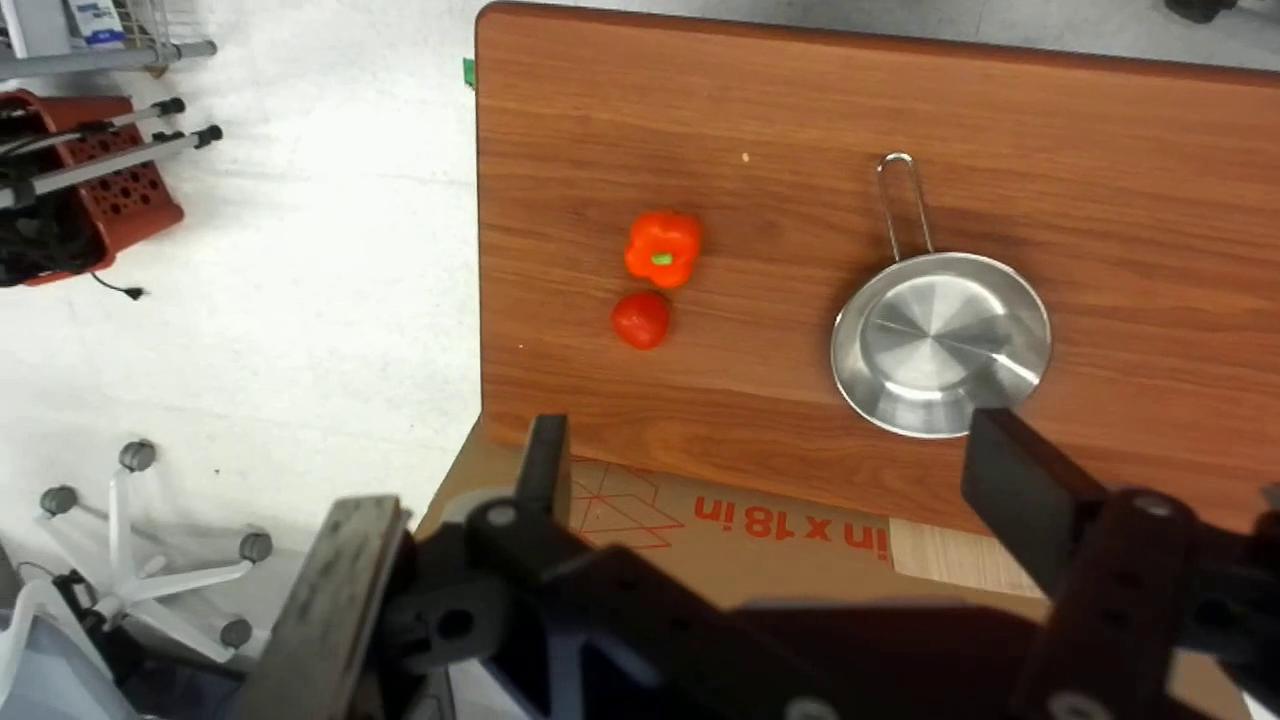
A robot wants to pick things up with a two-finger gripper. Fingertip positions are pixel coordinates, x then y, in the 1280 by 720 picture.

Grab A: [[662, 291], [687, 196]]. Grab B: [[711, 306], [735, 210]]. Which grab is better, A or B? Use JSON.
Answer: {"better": "A", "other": "misses"}

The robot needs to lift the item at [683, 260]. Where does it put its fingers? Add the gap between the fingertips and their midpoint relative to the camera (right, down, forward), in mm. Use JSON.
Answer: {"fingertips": [[617, 229], [714, 256]], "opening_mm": 66, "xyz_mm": [18, -77, 481]}

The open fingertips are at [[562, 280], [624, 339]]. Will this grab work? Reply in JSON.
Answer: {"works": false, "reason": "slips"}

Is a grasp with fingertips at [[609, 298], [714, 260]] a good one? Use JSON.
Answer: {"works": false, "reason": "slips"}

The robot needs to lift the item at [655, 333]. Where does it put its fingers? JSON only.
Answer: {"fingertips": [[609, 290], [682, 330]]}

